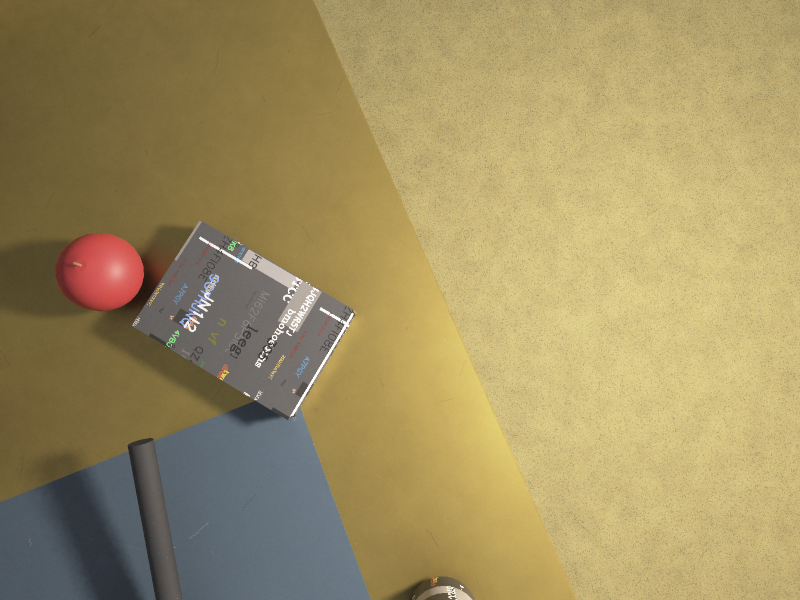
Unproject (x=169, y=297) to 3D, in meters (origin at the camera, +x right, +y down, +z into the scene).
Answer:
(-0.231, -0.002, 0.555)

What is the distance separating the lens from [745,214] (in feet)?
4.700

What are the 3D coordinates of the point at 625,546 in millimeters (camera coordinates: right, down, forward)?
(539, 589, 1325)

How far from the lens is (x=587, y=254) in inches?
55.85

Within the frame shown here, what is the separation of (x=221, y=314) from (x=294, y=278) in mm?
80

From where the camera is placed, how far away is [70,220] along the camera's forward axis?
60.1 centimetres

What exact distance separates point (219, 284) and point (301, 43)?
0.292 m

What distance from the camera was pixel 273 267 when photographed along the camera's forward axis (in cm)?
55.9

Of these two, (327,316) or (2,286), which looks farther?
(2,286)

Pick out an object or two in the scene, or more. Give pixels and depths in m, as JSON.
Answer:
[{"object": "book", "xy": [245, 320], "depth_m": 0.552}]

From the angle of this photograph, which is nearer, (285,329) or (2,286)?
(285,329)

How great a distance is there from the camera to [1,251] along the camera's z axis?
596mm

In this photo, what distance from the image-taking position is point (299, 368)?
0.546m

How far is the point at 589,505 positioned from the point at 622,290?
53.5 centimetres

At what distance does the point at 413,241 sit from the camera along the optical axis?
0.598 metres

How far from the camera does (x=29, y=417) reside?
57.3 centimetres

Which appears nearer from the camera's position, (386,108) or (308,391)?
(308,391)

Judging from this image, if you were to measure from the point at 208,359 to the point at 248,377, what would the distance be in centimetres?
4.4
